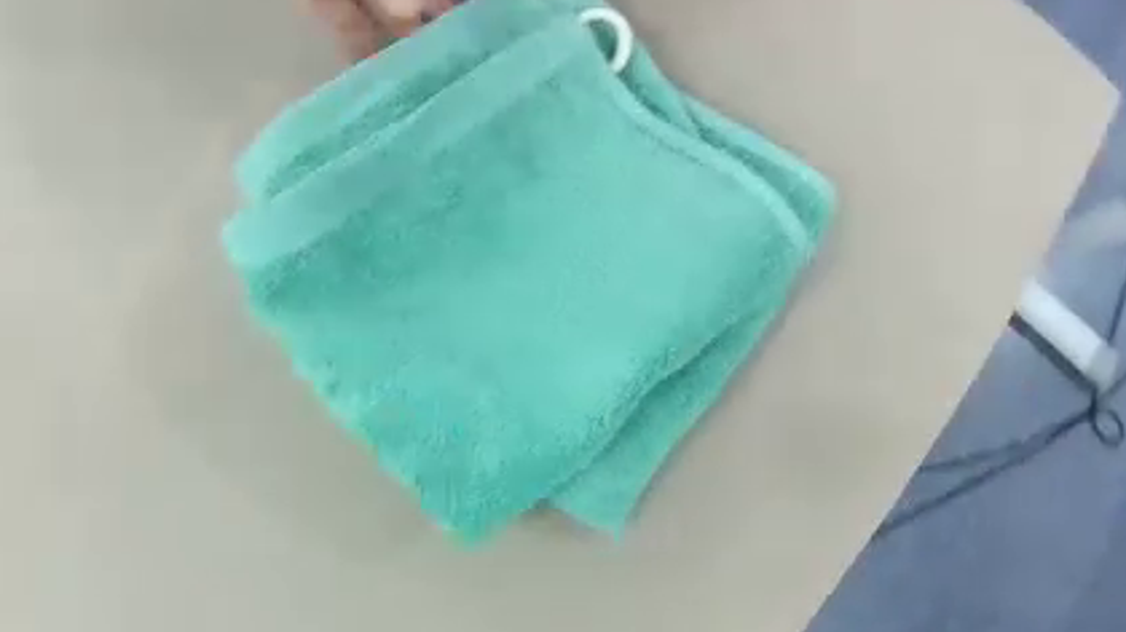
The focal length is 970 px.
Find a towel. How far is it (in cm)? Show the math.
Location: (513, 250)
Edges: (331, 83), (701, 413)
Apparent size = sqrt((701 - 331)^2 + (413 - 83)^2) = 496 px
Real size: about 19.9 cm
Depth = focal length * real size / apparent size = 970 * 19.9 / 496 = 38.9 cm
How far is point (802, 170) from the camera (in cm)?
37.5
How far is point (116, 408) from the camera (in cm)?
43.7
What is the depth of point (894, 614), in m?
1.270
